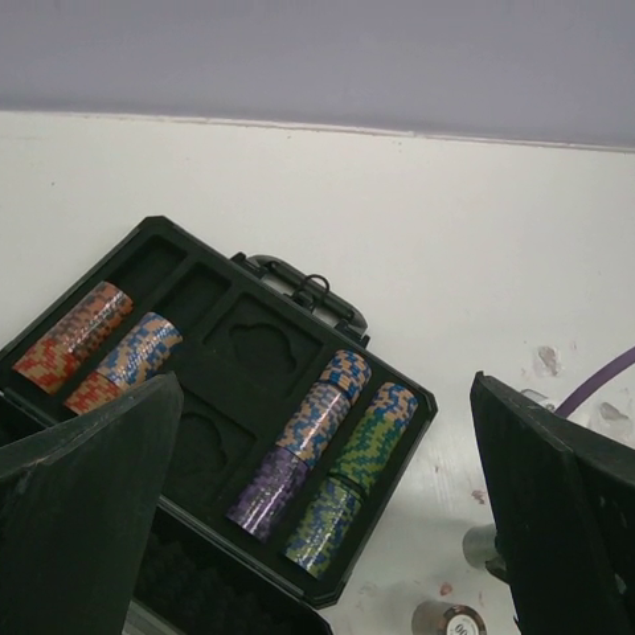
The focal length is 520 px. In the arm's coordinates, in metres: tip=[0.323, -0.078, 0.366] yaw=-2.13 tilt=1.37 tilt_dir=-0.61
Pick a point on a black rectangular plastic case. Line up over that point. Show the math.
Black rectangular plastic case: pixel (258, 343)
Where the gripper would land: (247, 520)
Error right in the picture ≈ 0.000 m
Error up in the picture ≈ 0.162 m
Picture right, in the arm's axes = (cos(yaw), sin(yaw)) = (cos(-2.13), sin(-2.13)) = (-0.531, -0.848)
Picture up, in the arm's axes = (-sin(yaw), cos(yaw)) = (0.848, -0.531)
Move = error right × picture right + error up × picture up = 0.000 × (-0.531, -0.848) + 0.162 × (0.848, -0.531) = (0.137, -0.086) m
Goal = tip + move = (0.323, -0.078) + (0.137, -0.086) = (0.460, -0.164) m
Distance to move = √(0.137² + (-0.086)²) = 0.162 m
Lined up to begin with (within 0.02 m)? 0.162 ≥ 0.02, so no
